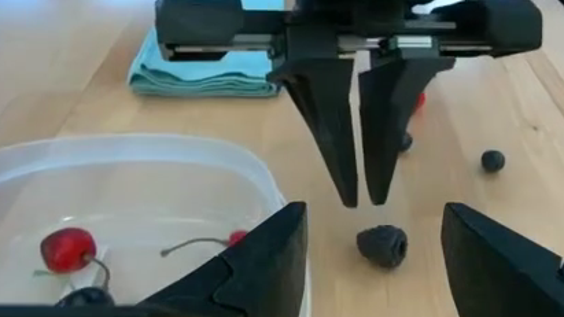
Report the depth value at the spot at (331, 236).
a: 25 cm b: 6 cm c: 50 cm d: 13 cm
a
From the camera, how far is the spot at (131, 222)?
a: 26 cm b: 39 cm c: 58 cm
a
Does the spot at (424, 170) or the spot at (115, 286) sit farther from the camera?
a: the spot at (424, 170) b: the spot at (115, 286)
a
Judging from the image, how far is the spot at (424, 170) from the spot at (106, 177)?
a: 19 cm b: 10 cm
a
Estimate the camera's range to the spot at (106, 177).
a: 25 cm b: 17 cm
a
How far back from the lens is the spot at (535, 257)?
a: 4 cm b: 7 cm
b
